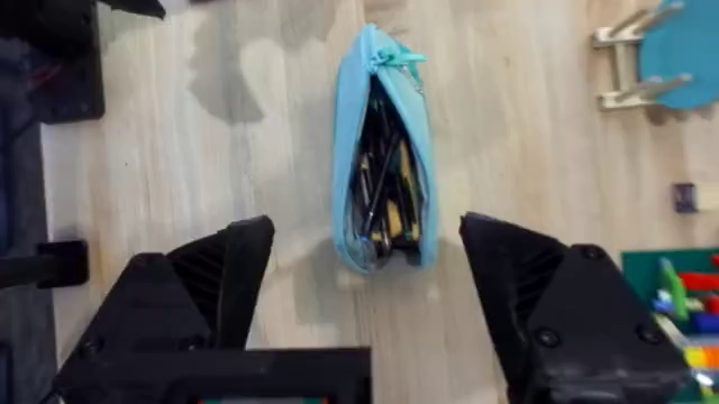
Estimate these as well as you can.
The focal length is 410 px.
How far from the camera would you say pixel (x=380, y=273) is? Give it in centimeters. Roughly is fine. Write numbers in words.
Forty-three centimetres.
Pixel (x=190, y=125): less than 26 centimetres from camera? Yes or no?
No.
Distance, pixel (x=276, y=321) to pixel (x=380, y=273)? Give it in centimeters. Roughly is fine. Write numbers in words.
Twelve centimetres.
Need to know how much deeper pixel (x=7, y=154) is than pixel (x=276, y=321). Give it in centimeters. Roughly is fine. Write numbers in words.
Eighty-seven centimetres.
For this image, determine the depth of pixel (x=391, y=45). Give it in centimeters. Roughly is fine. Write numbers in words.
Thirty-nine centimetres.
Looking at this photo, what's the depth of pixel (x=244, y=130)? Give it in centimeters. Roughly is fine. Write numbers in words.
Forty-four centimetres.
